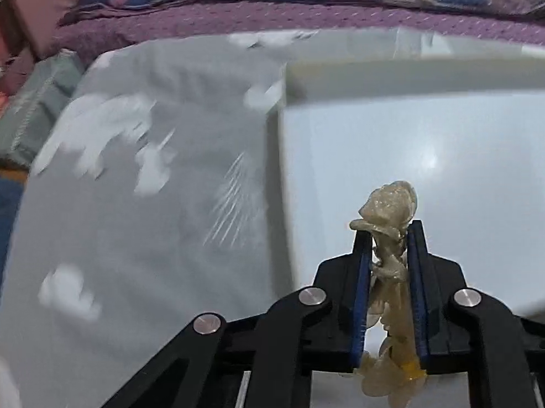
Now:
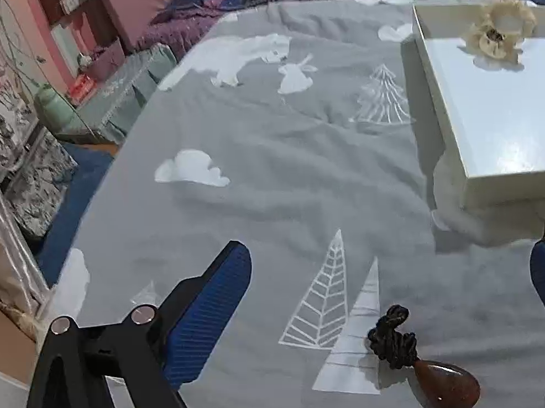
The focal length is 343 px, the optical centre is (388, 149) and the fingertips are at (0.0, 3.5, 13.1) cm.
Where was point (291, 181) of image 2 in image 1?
[149, 319]
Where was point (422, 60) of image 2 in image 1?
[280, 154]
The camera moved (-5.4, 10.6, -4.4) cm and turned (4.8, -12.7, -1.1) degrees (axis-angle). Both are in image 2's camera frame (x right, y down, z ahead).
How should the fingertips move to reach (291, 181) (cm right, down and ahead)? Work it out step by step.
Match in image 1: (149, 319)
Lens distortion: too large to triangulate
Depth by eye: about 23.5 cm
Right of the camera: about -6.8 cm
Down from the camera: about 2.3 cm
From the fingertips = (right, down, depth) - fingertips = (-6.8, 2.3, 23.5) - (0.0, 3.5, 13.1) = (-6.8, -1.2, 10.4) cm
Would closing now pinch that exact spot? no
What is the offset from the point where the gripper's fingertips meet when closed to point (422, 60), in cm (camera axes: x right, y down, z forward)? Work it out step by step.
Match in image 1: (280, 154)
Lens distortion: small
With the camera's turn undone = (280, 154) rotated by (-4.8, 12.7, 1.1) degrees = (359, 181)
Shift in y = 181 - 60 = 121 px
Pixels from centre = 181 - 149 = 32 px
Depth = (focal length * move down - pixels from centre * move ahead) / shift = (343 * 10.6 - 32 * (-4.4)) / 121 = (3635.8 - (-140.8)) / 121 = 3776.6 / 121 = 31.2 cm
Right of the camera: about 3.2 cm
Down from the camera: about -8.3 cm
From the fingertips = (right, down, depth) - fingertips = (3.2, -8.3, 31.2) - (0.0, 3.5, 13.1) = (3.2, -11.8, 18.1) cm
Would closing now pinch that exact spot? no
